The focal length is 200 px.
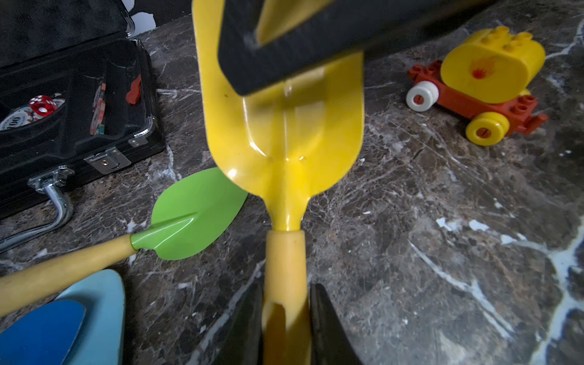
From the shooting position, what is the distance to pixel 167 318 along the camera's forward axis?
149mm

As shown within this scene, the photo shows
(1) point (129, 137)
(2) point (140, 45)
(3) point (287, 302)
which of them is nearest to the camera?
(3) point (287, 302)

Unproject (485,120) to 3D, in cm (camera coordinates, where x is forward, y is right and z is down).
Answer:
(18.3, 17.8, -4.7)

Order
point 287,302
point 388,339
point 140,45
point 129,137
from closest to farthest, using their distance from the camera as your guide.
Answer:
1. point 287,302
2. point 388,339
3. point 129,137
4. point 140,45

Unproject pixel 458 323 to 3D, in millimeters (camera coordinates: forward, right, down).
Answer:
(133, 112, 89)

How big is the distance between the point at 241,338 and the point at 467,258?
172 mm

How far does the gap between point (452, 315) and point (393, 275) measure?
3.9cm

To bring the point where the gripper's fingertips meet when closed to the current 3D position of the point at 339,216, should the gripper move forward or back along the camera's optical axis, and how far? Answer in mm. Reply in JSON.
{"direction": "forward", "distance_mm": 81}

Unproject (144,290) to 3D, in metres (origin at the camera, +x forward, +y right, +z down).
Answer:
(0.160, -0.111, 0.083)

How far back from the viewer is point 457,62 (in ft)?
0.611

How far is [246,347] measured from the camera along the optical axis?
0.060 m

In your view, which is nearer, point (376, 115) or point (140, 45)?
point (376, 115)

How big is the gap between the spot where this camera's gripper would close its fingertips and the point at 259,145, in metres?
0.066

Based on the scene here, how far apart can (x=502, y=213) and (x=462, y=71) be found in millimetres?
121

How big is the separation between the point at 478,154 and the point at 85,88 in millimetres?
480

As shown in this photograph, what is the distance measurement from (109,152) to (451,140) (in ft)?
1.094

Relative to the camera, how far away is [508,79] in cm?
16.7

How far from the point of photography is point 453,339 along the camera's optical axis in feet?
0.423

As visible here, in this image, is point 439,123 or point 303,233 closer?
point 303,233

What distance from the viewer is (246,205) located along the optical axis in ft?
0.621

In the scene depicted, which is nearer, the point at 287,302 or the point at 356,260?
the point at 287,302

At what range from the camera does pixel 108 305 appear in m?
0.143

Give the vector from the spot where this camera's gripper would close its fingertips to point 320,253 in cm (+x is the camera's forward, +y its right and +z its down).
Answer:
(6.7, 2.6, 0.6)

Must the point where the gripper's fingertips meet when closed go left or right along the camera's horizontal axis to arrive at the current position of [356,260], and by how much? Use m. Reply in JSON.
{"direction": "right", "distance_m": 0.054}

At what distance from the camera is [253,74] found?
6.3 cm

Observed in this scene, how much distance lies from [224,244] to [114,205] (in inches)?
4.84

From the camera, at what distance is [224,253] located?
0.169 metres
